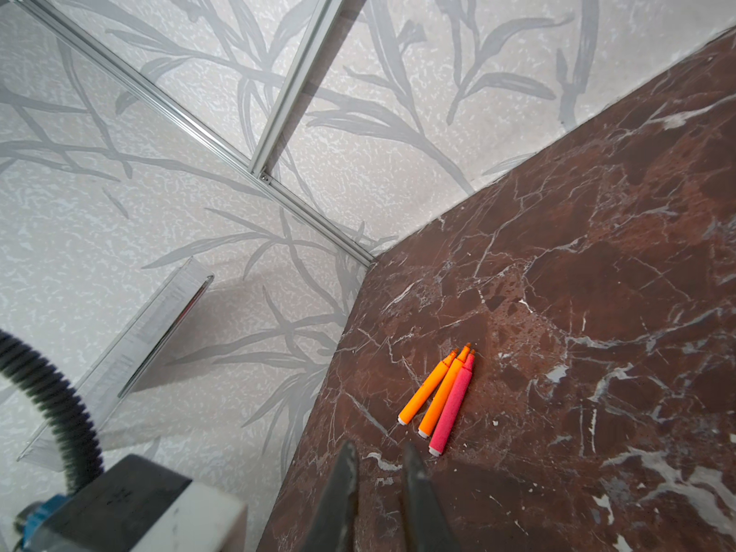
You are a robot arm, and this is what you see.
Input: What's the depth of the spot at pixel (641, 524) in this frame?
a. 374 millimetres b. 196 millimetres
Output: b.
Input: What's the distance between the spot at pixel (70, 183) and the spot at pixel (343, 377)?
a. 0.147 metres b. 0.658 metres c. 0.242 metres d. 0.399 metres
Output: b.
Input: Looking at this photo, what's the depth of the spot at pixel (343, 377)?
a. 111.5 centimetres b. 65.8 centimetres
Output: b.
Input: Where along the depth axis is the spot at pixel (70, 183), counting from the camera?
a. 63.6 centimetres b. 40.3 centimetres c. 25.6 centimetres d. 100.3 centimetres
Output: a.
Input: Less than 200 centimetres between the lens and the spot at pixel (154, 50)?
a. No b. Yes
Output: b.
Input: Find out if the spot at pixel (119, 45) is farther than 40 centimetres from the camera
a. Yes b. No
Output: a.
